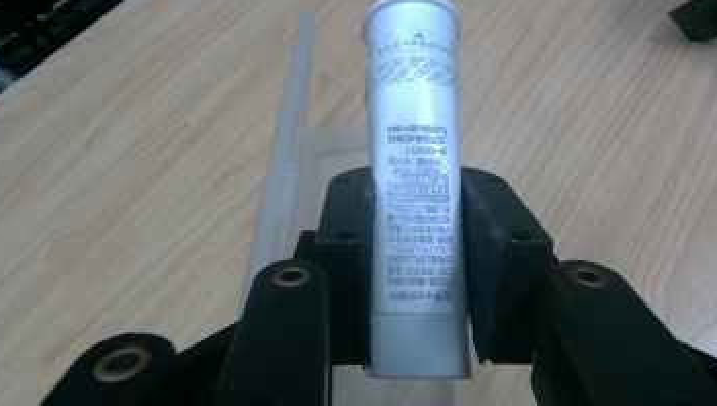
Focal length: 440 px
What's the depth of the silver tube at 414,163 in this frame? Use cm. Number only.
9.9

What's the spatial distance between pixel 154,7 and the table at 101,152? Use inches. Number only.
6.3

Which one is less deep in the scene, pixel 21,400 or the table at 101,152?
pixel 21,400

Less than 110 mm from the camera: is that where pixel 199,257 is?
No.

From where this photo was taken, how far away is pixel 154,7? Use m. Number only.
0.377

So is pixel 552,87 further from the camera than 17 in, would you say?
No.

